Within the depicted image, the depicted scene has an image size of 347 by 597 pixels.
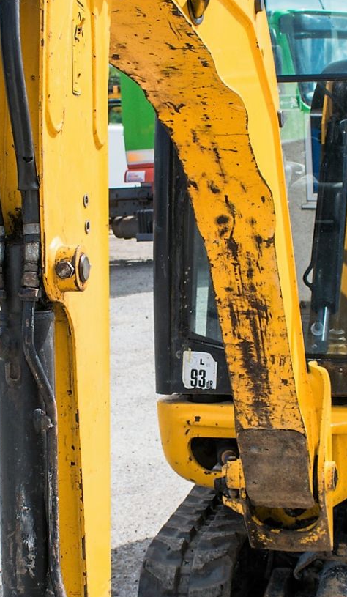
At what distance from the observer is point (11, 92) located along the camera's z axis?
6.69 ft

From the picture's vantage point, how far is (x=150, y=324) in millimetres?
12138

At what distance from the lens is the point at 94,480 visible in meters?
2.29

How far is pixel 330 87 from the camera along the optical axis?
13.3 ft

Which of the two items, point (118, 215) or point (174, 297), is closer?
point (174, 297)

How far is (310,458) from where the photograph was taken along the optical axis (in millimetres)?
3636

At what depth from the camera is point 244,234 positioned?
3.25 meters

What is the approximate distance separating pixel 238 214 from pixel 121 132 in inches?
581

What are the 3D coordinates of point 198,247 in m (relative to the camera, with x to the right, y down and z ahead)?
(0.09, -0.18, 4.19)

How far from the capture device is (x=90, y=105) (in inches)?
89.9

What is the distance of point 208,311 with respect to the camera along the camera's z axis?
4.19 metres

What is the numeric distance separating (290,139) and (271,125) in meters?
0.83

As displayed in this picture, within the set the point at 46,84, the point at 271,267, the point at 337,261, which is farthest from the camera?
the point at 337,261

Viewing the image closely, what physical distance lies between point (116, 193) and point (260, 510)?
11.6 m

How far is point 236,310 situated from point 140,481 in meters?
3.49

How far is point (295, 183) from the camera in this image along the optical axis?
4191mm

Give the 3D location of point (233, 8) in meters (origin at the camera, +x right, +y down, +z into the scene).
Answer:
(0.16, -0.76, 3.08)

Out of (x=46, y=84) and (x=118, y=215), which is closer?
(x=46, y=84)

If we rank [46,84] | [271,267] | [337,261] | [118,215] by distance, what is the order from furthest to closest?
[118,215] → [337,261] → [271,267] → [46,84]

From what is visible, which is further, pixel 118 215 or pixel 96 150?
pixel 118 215

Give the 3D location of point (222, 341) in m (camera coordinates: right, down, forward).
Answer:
(0.17, 0.15, 4.13)

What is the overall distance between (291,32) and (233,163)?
1186 mm

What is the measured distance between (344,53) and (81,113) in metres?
2.05
